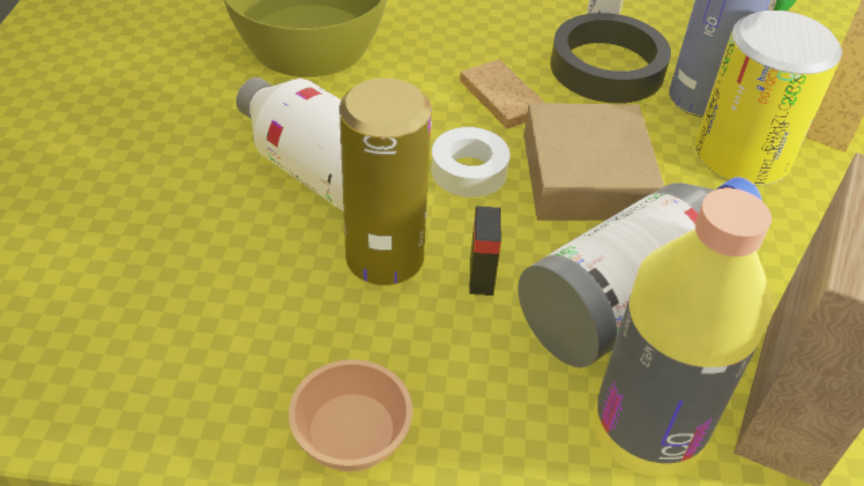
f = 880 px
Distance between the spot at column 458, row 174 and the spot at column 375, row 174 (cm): 13.6
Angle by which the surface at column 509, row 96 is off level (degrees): 0
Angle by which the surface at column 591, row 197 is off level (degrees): 90
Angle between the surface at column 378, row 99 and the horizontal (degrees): 0
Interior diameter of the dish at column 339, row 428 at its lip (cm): 6.2
